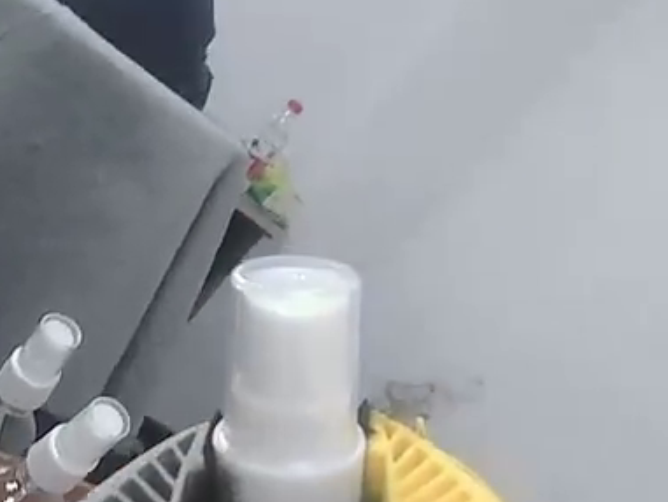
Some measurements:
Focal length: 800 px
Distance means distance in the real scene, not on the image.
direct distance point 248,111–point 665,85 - 0.94 m
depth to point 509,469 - 1.16 m
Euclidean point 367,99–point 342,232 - 0.35 m
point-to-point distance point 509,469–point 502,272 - 0.34 m
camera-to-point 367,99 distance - 1.88 m
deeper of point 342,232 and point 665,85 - Point 342,232
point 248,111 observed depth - 1.87 m
